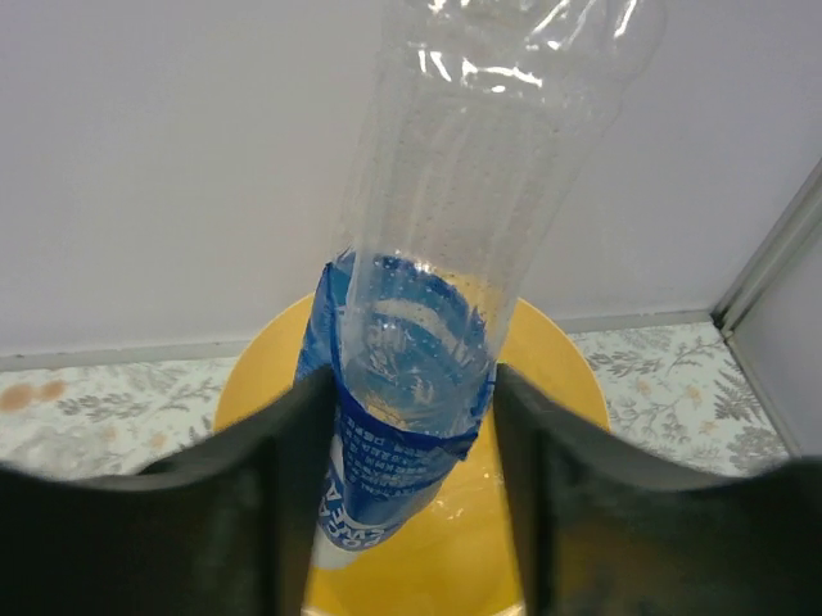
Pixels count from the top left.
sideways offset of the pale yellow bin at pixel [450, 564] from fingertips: Right by 3cm
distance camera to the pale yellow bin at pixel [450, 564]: 37cm
